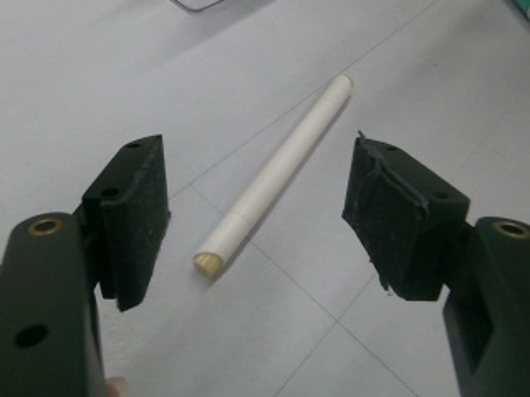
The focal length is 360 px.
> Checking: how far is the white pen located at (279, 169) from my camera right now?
179 mm, roughly.
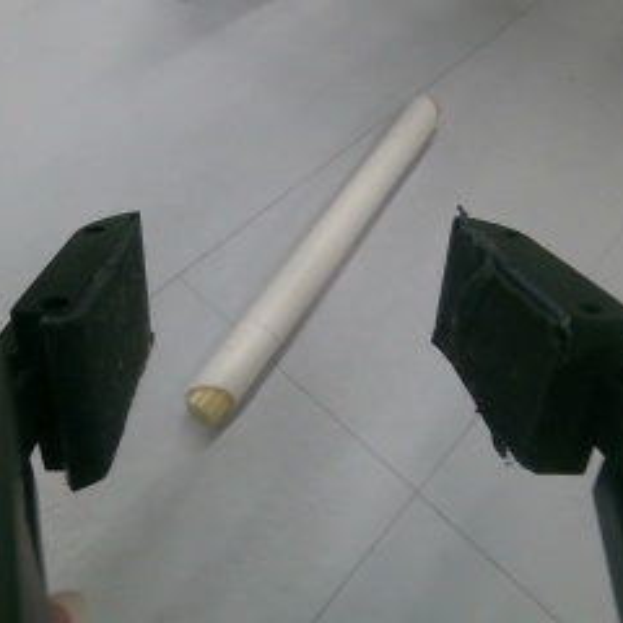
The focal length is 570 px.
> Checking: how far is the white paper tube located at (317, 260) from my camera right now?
170 mm, roughly.
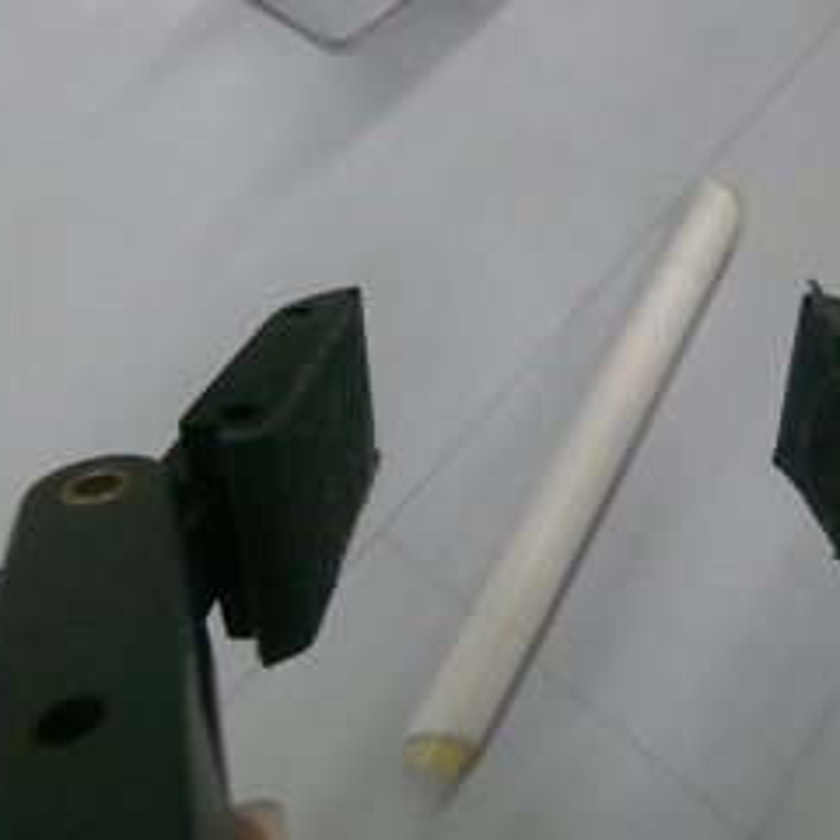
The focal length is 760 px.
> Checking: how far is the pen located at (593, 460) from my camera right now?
159 mm, roughly.
